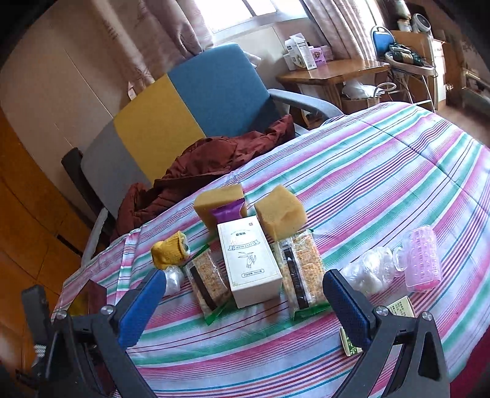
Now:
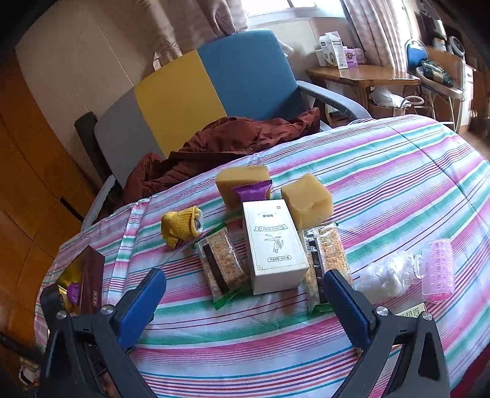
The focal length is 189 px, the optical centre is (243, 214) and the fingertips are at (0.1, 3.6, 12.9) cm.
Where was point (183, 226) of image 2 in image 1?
[173, 251]
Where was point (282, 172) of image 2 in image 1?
[257, 187]
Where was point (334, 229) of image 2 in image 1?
[309, 235]
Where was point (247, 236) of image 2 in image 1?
[223, 256]
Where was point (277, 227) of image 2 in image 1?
[249, 244]
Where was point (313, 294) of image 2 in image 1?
[292, 301]
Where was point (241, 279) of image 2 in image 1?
[226, 295]
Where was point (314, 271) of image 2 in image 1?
[291, 280]
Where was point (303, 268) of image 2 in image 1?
[275, 279]
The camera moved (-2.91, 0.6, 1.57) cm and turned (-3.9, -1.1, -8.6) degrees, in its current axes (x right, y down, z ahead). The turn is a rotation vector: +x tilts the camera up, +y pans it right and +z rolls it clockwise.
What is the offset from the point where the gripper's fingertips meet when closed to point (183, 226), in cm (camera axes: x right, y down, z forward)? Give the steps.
Match in image 1: (173, 251)
Lens distortion: too large to triangulate
Estimated depth ≈ 26.5 cm
Right of the camera ≈ -8.8 cm
Down from the camera ≈ 1.7 cm
From the fingertips = (right, down, depth) - fingertips = (-8.8, 1.7, 26.5) - (0.1, 3.6, 12.9) = (-8.9, -1.9, 13.6) cm
Would closing now pinch that exact spot? no
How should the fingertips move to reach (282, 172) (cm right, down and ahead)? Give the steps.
Match in image 1: (257, 187)
Lens distortion: too large to triangulate
Estimated depth ≈ 33.3 cm
Right of the camera ≈ 7.1 cm
Down from the camera ≈ -7.6 cm
From the fingertips = (right, down, depth) - fingertips = (7.1, -7.6, 33.3) - (0.1, 3.6, 12.9) = (7.0, -11.2, 20.4) cm
Would closing now pinch that exact spot? no
